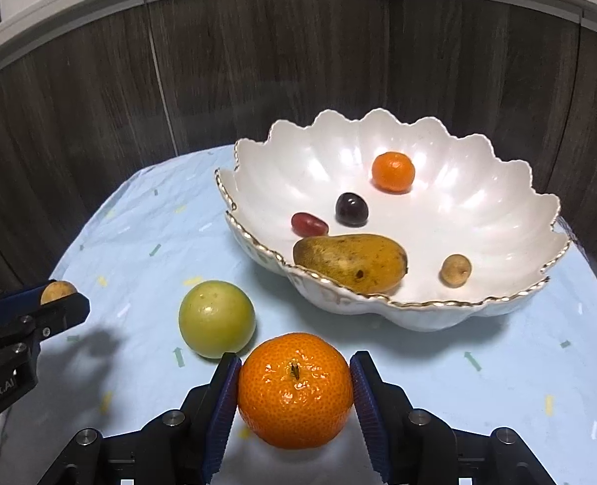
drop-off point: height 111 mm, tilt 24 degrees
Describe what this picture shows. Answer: A black gripper has an orange citrus fruit between its jaws on a table with a pale blue cloth, near a round green fruit and a white scalloped bowl holding several fruits, while part of another gripper shows at the left.
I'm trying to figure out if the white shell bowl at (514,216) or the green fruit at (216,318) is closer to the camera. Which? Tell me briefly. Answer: Closer: the green fruit
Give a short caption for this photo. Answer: Robot gripper among assorted fruit
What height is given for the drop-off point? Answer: The drop-off height is given as 111 mm.
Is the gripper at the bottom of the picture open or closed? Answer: Its jaws are partly open, with an orange fruit between them.
